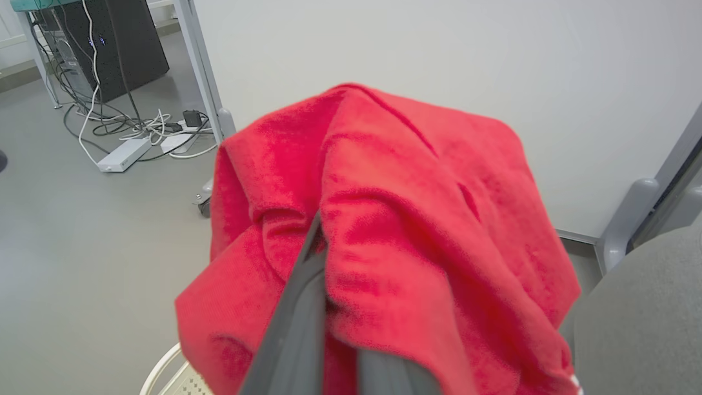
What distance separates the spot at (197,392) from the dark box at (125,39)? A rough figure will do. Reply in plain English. Straight-line distance, the spot at (197,392) to the dark box at (125,39): 1852 millimetres.
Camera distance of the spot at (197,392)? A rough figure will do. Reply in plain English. The spot at (197,392) sits 456 millimetres from the camera.
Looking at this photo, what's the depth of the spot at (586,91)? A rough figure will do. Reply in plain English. The photo places the spot at (586,91) at a depth of 518 millimetres.
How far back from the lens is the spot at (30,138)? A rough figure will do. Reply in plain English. The distance from the camera to the spot at (30,138) comes out to 1308 millimetres.
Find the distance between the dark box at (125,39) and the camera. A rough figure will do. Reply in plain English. From the viewpoint of this photo, the dark box at (125,39) is 1576 millimetres away.
